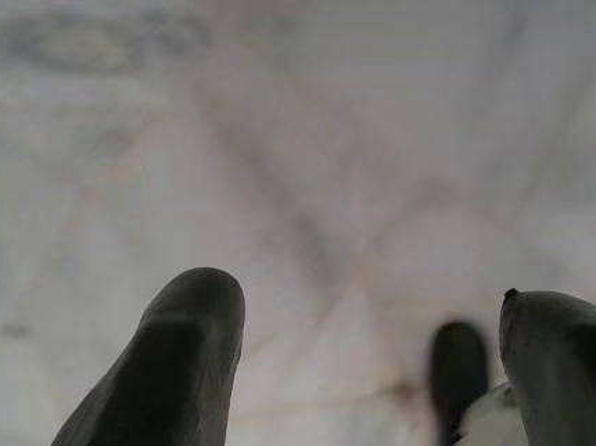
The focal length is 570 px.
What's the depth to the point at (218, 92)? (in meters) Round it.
0.68
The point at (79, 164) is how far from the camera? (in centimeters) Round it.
69
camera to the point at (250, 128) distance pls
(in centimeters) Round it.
67
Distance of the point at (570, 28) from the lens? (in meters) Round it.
0.79
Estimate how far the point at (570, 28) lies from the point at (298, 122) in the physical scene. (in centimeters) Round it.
43
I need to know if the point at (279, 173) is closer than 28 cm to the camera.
No.
